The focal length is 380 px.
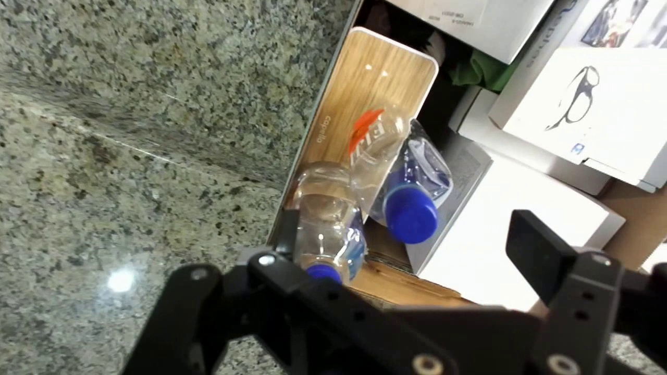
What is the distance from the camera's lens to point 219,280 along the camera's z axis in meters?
0.109

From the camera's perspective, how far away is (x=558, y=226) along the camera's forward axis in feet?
1.228

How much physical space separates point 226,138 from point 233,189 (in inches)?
4.91

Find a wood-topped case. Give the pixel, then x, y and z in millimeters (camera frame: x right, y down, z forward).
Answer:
(381,68), at (43, -114, 363)

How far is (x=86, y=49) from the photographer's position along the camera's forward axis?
514 mm

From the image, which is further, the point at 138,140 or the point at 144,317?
the point at 144,317

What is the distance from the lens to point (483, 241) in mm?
379

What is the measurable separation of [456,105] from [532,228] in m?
0.340

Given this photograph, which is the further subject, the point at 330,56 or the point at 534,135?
the point at 330,56

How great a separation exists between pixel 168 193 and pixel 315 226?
0.243 m

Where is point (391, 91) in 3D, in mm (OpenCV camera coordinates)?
(54, -95, 372)

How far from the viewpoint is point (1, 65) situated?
51.8cm

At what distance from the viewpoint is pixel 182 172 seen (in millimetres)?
461

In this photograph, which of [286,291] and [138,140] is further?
[138,140]

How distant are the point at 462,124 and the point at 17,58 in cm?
58.4

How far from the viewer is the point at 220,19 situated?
0.500 metres

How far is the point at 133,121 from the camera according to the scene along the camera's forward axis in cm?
52.4

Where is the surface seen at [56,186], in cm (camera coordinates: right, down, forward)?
(-34.1, -0.2, 46.7)
